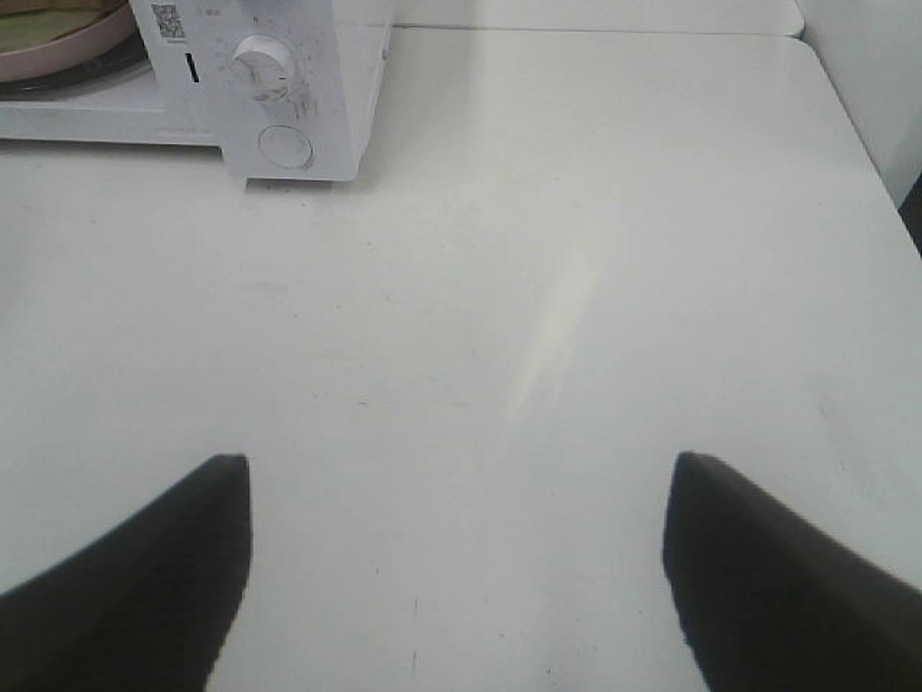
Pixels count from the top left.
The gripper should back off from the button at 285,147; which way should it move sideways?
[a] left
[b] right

b

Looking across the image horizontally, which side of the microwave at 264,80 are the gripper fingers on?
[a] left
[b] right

b

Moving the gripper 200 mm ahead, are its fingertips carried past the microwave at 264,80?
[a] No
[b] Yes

a

